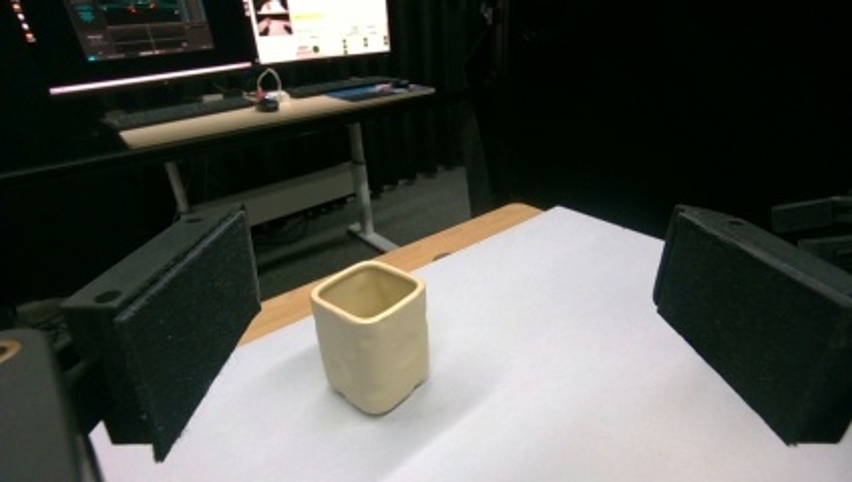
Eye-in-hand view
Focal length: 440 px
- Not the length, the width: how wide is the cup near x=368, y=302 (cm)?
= 9.5
